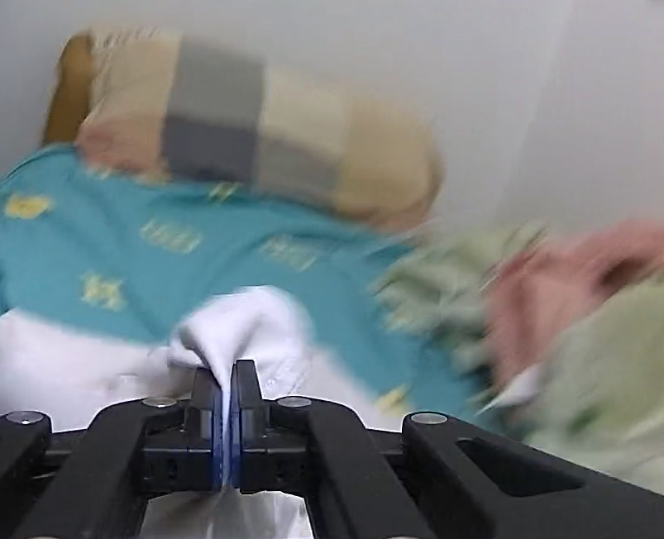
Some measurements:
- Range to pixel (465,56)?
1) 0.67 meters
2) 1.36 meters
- 2)
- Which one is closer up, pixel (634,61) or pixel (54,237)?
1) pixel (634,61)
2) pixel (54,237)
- 2)
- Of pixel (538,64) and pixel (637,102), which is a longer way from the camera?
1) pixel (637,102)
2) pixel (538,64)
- 2)
